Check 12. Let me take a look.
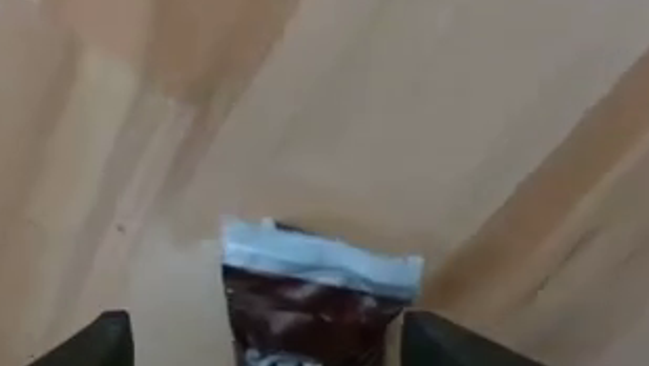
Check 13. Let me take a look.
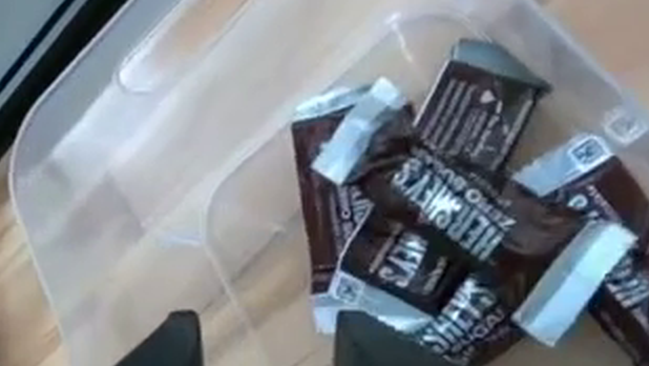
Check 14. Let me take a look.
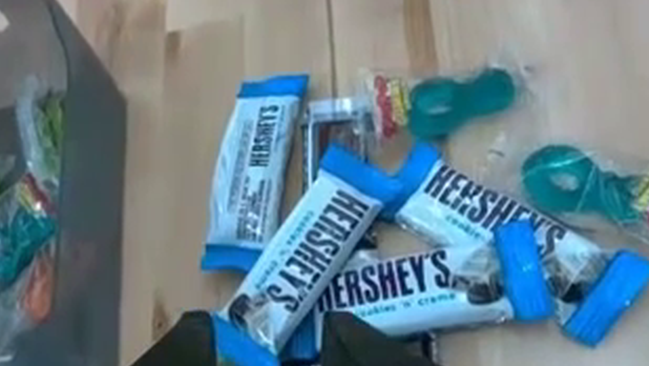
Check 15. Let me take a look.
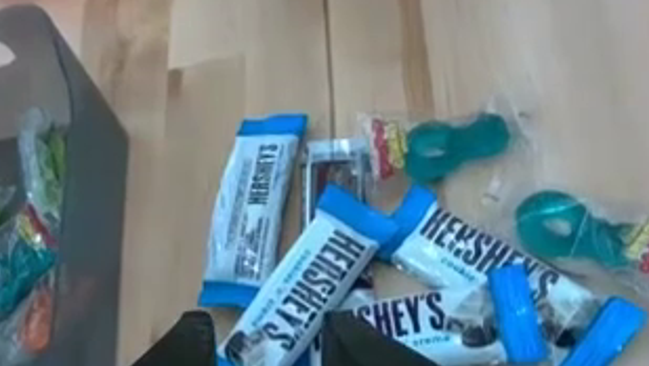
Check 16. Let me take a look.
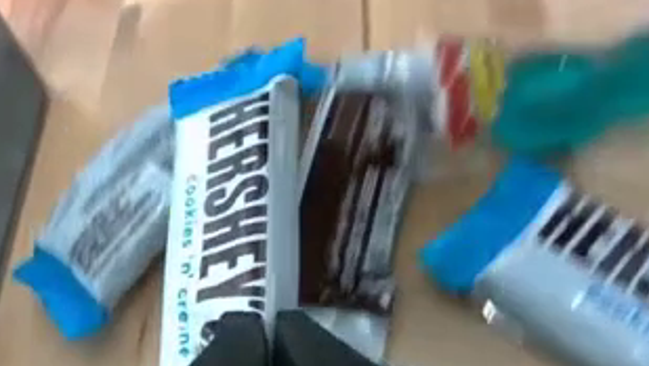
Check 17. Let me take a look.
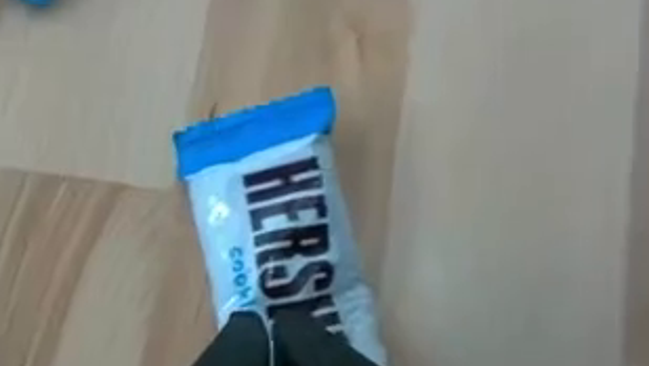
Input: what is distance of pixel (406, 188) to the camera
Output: Approx. 13.8 cm
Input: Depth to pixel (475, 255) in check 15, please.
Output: Approx. 26.6 cm
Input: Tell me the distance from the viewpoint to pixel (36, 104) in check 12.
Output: Approx. 11.1 cm
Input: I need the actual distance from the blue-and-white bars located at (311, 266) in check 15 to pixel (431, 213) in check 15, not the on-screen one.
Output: Approx. 5.2 cm
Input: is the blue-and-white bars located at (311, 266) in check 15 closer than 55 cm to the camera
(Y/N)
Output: Y
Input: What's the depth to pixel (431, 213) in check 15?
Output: Approx. 27.9 cm
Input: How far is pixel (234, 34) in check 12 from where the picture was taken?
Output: Approx. 10.5 cm
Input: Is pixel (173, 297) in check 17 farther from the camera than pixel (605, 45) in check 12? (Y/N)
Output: Y
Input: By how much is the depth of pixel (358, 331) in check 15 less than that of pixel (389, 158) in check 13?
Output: 9.6 cm
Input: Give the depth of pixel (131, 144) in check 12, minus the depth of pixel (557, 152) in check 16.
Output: -4.4 cm
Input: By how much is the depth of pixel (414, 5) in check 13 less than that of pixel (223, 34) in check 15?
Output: 12.2 cm
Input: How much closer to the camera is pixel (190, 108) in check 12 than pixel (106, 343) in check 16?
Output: 5.0 cm
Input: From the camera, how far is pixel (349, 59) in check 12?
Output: Approx. 10.5 cm
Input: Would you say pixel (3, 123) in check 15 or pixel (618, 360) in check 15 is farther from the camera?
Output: Pixel (3, 123) in check 15
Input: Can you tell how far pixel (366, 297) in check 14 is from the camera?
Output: Approx. 25.7 cm
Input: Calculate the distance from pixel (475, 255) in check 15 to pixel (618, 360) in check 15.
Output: Approx. 5.8 cm
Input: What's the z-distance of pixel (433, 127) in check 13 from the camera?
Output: Approx. 20.5 cm
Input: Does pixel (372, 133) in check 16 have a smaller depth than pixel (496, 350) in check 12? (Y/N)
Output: N
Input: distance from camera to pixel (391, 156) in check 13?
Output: Approx. 19.3 cm
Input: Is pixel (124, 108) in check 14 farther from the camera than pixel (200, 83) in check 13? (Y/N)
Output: Y
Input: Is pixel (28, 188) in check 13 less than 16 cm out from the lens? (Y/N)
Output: N
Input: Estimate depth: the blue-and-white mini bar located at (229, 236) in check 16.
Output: Approx. 12.3 cm
